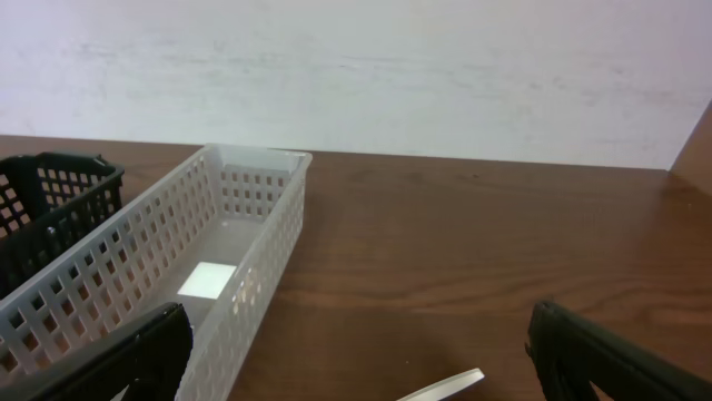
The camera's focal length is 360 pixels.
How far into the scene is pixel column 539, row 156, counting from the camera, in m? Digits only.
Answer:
0.628
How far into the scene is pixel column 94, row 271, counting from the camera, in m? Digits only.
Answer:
0.257
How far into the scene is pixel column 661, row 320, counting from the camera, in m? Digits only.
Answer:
0.331
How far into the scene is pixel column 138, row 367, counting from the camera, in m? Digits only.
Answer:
0.075
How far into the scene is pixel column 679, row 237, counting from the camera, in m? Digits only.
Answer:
0.451
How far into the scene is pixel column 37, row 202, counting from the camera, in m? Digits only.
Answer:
0.365
